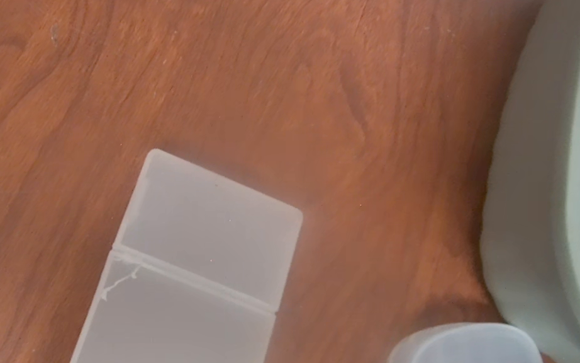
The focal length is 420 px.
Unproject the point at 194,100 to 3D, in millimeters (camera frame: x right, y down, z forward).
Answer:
(-48, -37, 204)

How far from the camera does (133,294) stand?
0.151 meters

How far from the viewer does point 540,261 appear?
199 millimetres

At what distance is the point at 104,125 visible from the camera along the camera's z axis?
0.601 ft

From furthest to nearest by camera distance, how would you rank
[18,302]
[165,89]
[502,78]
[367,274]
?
[502,78] → [367,274] → [165,89] → [18,302]

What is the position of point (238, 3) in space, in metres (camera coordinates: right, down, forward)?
(-0.029, -0.087, 0.227)

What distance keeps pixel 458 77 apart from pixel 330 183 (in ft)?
0.344

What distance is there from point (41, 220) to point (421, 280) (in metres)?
0.185

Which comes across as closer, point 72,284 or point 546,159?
point 72,284

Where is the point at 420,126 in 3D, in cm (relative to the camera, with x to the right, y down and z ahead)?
(6.7, -2.7, 25.4)

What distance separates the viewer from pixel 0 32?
0.174 metres

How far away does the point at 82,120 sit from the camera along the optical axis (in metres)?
0.180

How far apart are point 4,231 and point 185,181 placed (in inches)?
3.13

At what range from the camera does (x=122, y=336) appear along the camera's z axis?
14.6 cm

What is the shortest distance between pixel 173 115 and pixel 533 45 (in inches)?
7.83

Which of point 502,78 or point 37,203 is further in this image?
point 502,78

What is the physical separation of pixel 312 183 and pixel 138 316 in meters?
0.107

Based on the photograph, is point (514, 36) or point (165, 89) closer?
point (165, 89)

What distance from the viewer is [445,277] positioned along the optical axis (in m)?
0.237

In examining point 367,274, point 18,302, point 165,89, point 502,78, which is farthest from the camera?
point 502,78

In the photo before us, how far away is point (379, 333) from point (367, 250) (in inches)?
1.46

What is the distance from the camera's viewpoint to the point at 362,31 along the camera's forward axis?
0.254 meters

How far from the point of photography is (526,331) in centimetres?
22.8
